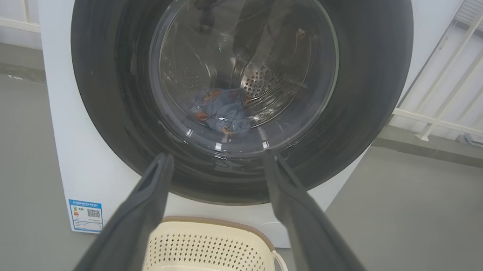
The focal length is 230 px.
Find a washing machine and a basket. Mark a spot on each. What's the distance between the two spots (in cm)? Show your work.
Washing machine: at (226, 55), depth ≈ 37.3 cm
Basket: at (207, 253), depth ≈ 49.7 cm
Offset in the image plane ≈ 40.4 cm
Depth offset = 49.7 - 37.3 = 12.4 cm
Total distance = sqrt(offset in the image plane^2 + depth offset^2) = sqrt(40.4^2 + 12.4^2) = 42.3 cm
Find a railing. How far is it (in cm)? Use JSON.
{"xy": [470, 125], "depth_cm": 134.1}
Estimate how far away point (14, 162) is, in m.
0.63
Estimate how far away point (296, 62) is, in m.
0.37
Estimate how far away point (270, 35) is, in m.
0.35
